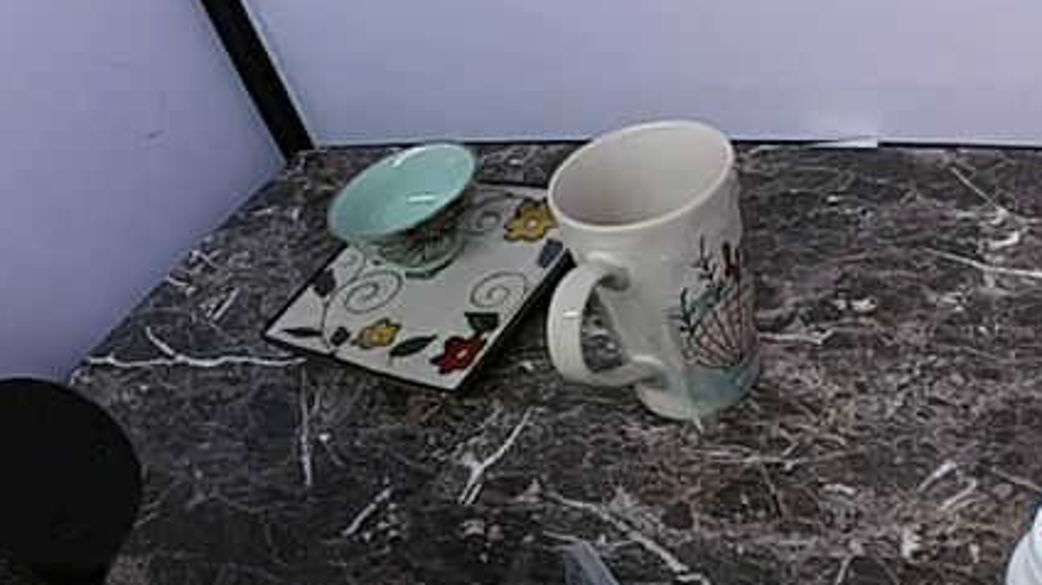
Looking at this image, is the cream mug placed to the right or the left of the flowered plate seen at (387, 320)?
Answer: right
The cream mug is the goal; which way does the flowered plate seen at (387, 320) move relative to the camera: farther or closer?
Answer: closer
